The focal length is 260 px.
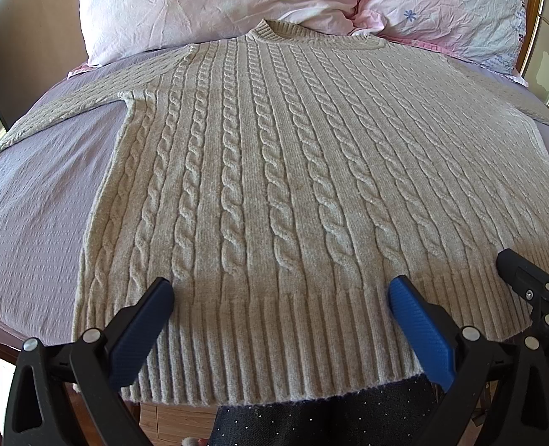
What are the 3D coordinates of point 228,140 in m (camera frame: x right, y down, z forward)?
(-0.031, -0.056, 0.167)

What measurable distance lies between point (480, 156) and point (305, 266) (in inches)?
7.00

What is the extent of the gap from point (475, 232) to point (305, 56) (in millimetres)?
279

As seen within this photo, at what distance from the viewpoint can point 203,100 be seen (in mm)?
206

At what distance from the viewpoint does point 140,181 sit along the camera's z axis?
0.149 m

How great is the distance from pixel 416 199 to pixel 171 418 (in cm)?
81.2

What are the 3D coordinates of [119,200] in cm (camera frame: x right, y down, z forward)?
(-9.7, -1.3, 14.0)

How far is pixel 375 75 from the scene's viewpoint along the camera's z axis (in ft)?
0.792

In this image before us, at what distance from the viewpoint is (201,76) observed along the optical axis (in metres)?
0.240

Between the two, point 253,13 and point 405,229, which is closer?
point 405,229

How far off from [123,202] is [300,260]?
0.111 metres

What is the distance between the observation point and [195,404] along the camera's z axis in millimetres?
81

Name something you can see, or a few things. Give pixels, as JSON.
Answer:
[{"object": "lilac bedsheet", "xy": [32, 204]}, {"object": "beige cable-knit sweater", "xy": [283, 170]}]

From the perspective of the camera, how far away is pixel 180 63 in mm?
271

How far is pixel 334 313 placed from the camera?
0.102m

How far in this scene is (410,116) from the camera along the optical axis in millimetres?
189

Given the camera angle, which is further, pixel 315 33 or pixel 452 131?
pixel 315 33

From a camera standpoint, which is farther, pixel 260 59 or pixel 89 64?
pixel 89 64
